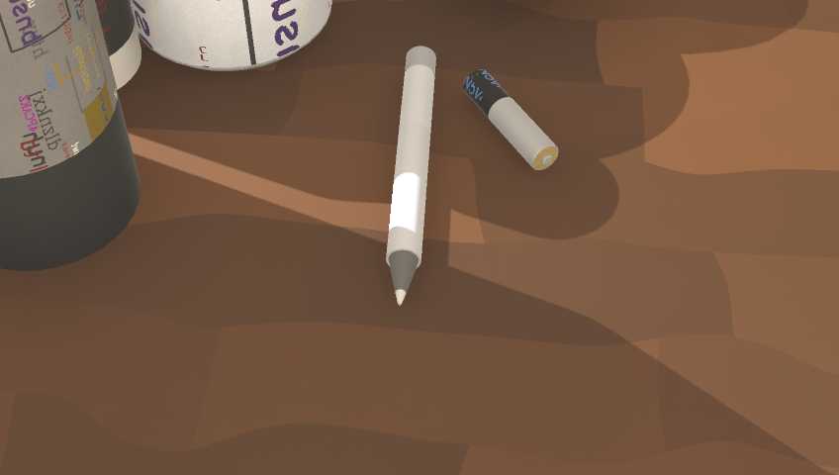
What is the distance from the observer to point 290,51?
418mm

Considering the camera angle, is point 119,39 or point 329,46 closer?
point 119,39

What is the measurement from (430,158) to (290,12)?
0.073 metres

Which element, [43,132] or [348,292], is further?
[348,292]

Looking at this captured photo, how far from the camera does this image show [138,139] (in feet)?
1.297

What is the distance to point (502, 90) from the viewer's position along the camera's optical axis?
0.397 meters

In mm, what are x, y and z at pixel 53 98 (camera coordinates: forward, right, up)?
(316, -99, 38)

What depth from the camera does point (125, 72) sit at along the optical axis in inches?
16.20

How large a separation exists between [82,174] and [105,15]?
76mm

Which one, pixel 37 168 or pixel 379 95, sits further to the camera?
pixel 379 95

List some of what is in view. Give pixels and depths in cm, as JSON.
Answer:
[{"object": "battery", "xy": [511, 120], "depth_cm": 38.7}]

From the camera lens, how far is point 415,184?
14.44 inches

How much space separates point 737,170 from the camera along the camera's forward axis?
0.386m

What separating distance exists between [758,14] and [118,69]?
0.236m

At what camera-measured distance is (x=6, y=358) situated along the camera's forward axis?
335 millimetres

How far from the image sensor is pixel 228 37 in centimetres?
40.2

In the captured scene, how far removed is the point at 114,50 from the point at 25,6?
10.9 cm

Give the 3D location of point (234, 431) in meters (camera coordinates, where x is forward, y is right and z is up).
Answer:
(0.318, -0.050, -0.053)
